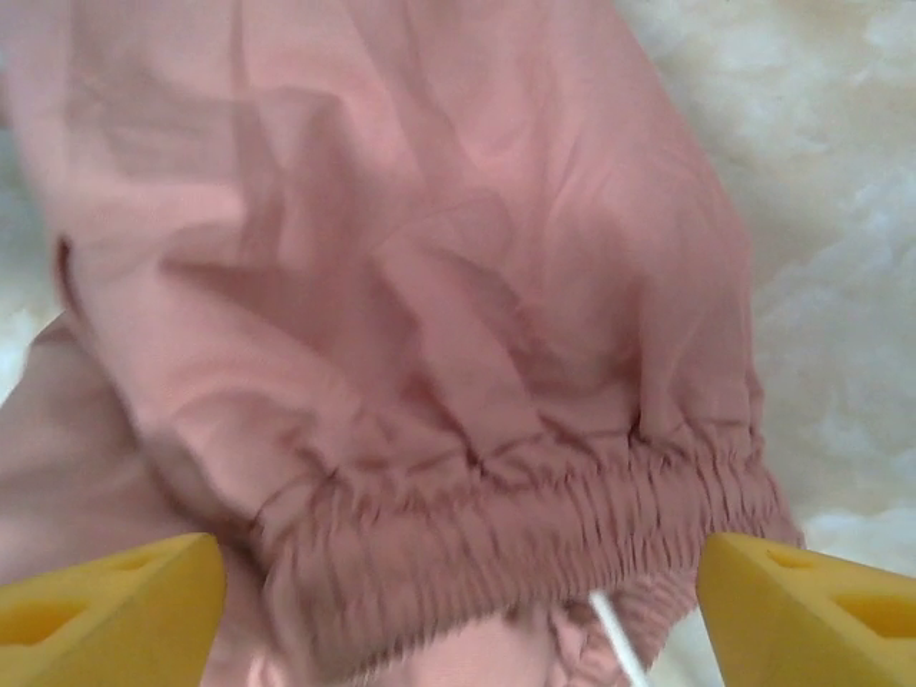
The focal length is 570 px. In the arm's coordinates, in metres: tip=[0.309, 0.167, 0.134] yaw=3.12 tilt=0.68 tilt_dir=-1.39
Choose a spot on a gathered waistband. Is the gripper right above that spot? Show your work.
Gathered waistband: pixel (530, 537)
Going straight down, the gripper lands at: (485, 538)
Error right in the picture ≈ 0.009 m
Error up in the picture ≈ 0.000 m
Picture right, in the arm's axes = (cos(yaw), sin(yaw)) = (cos(3.12), sin(3.12)) = (-1.000, 0.022)
Picture up, in the arm's axes = (-sin(yaw), cos(yaw)) = (-0.022, -1.000)
Move = error right × picture right + error up × picture up = 0.009 × (-1.000, 0.022) + 0.000 × (-0.022, -1.000) = (-0.009, 0.000) m
New position = tip + move = (0.309, 0.167) + (-0.009, 0.000) = (0.300, 0.167) m
Distance to move = √((-0.009)² + 0.000²) = 0.009 m
Lined up (within 0.02 m)? 0.009 < 0.02, so yes
